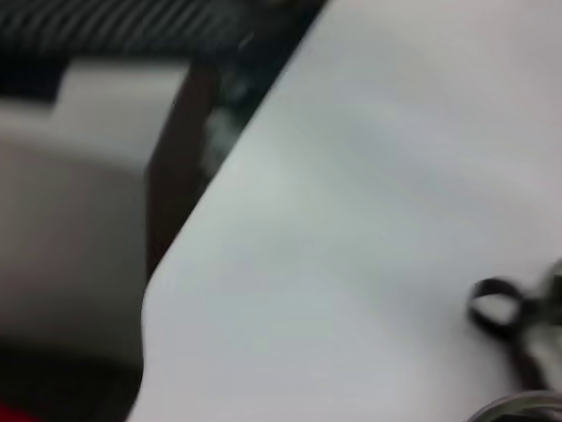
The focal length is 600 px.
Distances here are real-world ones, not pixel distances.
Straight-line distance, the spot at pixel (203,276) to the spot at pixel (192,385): 5 cm.
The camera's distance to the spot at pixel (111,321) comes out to 86 cm.
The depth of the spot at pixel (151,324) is 28 cm.
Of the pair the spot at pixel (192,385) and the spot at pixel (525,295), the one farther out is the spot at pixel (525,295).
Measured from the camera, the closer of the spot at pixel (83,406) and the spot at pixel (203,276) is the spot at pixel (203,276).
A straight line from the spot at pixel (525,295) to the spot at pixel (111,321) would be 67 cm long.
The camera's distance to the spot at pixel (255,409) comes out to 26 cm.
